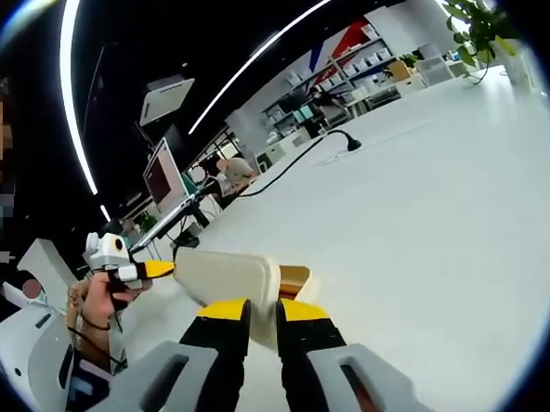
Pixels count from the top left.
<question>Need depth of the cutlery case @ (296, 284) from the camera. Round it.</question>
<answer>~14 cm</answer>
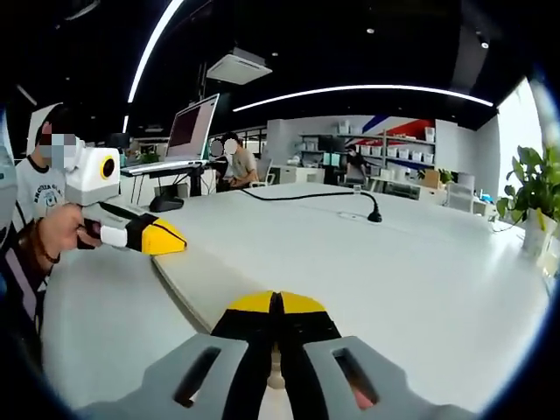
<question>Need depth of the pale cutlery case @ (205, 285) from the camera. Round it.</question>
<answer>~15 cm</answer>
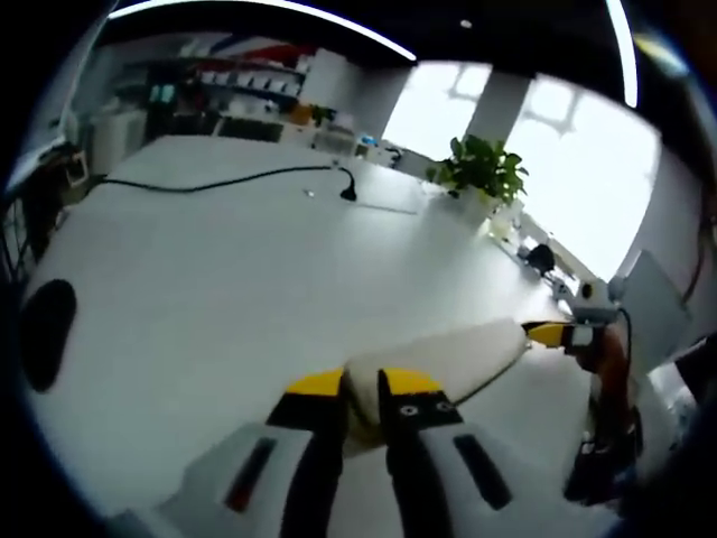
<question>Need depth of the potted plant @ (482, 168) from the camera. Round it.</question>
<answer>~81 cm</answer>
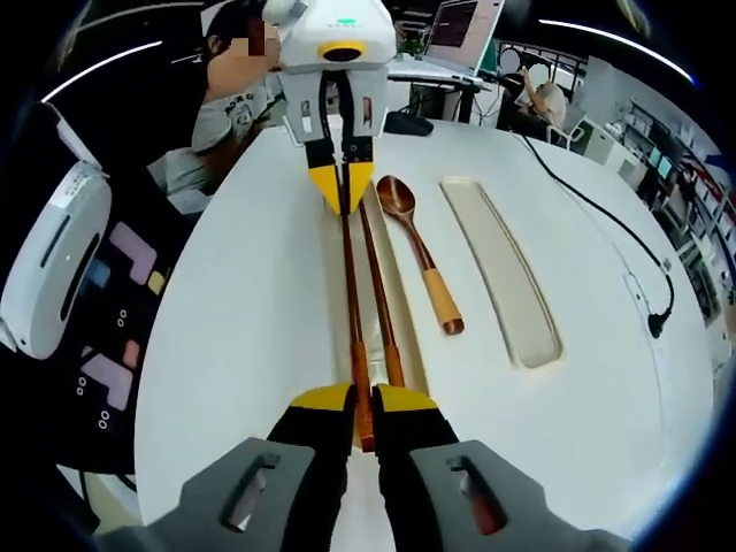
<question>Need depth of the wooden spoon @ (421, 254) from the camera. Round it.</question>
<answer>~20 cm</answer>
